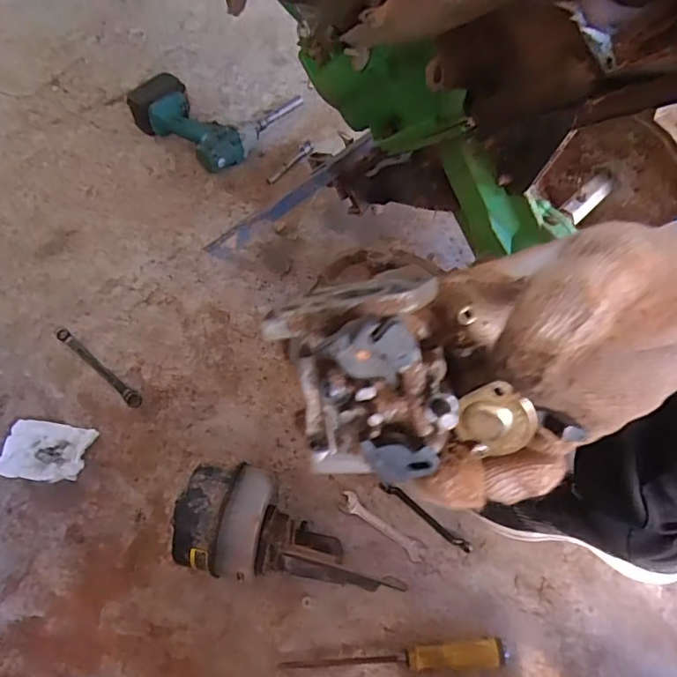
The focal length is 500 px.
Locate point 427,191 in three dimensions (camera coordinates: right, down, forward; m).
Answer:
(0.120, -0.197, 0.674)

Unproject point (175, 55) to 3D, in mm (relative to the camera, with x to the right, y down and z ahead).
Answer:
(-381, -662, 1174)

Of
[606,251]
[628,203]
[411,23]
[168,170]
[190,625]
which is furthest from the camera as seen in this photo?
[168,170]

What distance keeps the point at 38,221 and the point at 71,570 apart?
63.9cm

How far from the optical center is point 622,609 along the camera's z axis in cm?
60.7

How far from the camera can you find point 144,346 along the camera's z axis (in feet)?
2.667

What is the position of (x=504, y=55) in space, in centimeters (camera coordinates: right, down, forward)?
(12.2, -20.7, 36.7)

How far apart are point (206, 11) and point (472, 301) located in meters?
1.348

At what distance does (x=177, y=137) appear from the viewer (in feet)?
3.318

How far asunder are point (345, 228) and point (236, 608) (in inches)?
24.84

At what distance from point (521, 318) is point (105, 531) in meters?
0.695

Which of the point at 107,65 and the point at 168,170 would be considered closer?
the point at 168,170

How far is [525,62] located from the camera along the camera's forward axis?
0.359 metres

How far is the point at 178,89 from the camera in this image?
100.9 centimetres

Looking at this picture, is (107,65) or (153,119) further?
(107,65)

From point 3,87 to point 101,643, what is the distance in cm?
117.2

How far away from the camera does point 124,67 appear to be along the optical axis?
1164 mm

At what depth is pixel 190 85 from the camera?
3.660ft

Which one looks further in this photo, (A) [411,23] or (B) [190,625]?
(B) [190,625]

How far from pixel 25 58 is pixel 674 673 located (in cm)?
163.6

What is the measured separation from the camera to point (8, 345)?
82.2cm

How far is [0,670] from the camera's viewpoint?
60.6 centimetres

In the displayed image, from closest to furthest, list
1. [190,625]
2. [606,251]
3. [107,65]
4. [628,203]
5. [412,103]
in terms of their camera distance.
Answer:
[606,251] → [412,103] → [190,625] → [628,203] → [107,65]
